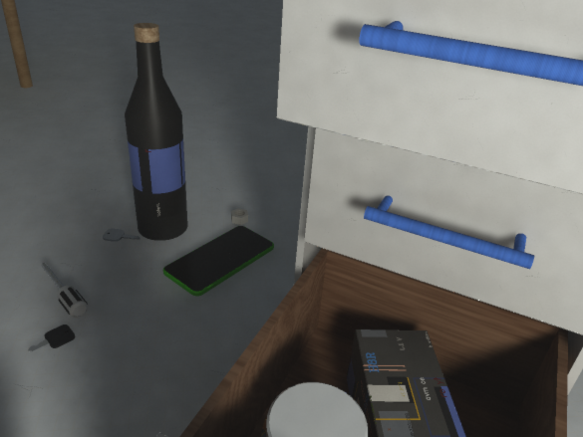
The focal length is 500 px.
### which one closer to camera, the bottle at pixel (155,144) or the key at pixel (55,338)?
key

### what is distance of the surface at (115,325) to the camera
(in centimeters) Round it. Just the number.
60

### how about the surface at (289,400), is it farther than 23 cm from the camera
Yes.

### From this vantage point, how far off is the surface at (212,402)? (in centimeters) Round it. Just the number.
38

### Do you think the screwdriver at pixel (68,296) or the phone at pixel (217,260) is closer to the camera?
screwdriver

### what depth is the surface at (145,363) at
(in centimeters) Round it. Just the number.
56

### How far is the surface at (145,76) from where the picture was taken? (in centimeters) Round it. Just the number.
64

